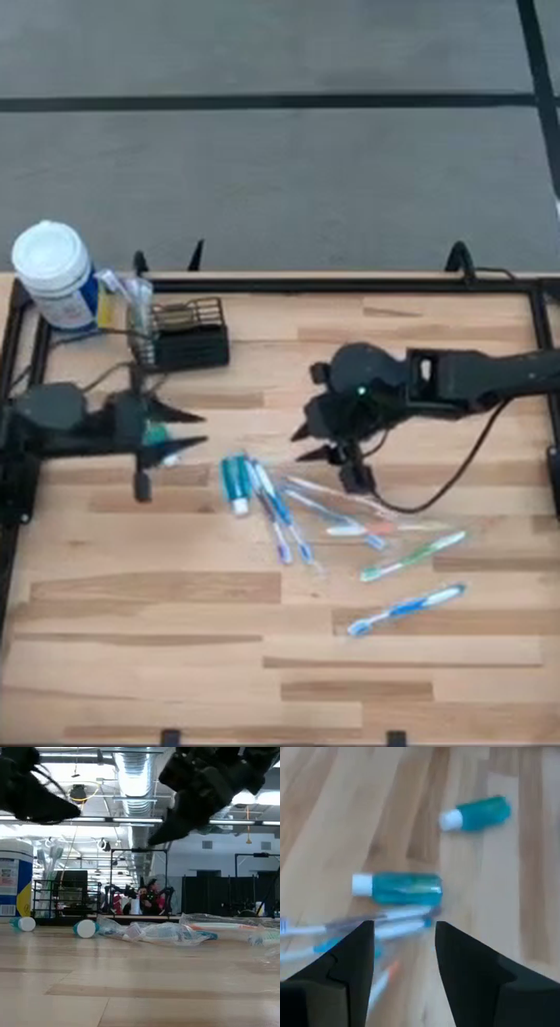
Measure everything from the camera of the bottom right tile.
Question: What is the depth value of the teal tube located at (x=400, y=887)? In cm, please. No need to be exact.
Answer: 26 cm

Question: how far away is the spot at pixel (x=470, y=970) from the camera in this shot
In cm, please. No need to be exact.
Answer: 7 cm

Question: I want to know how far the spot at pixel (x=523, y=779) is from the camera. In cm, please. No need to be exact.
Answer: 40 cm

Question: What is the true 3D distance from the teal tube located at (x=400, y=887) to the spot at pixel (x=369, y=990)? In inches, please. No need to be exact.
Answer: 7 in

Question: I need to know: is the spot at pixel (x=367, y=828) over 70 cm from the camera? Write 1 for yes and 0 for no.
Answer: 0

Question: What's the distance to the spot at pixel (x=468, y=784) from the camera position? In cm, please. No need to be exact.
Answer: 37 cm

